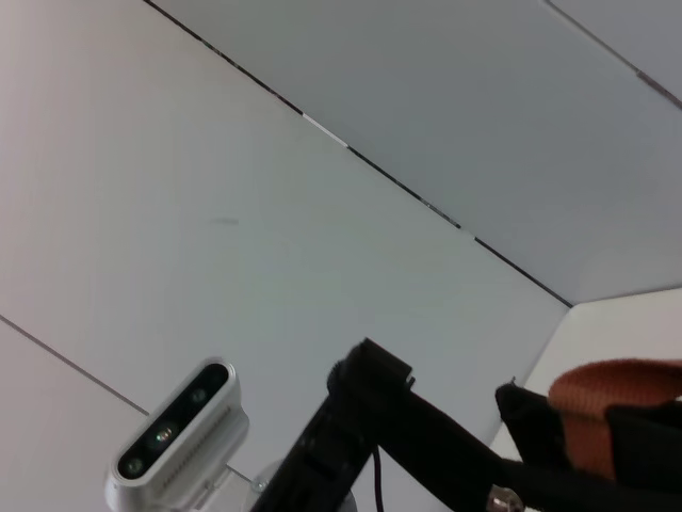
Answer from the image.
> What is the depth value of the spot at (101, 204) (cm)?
Approximately 77.6 cm.
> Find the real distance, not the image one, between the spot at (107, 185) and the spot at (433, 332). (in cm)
Approximately 43.9 cm.
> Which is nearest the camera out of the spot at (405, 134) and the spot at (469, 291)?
The spot at (405, 134).
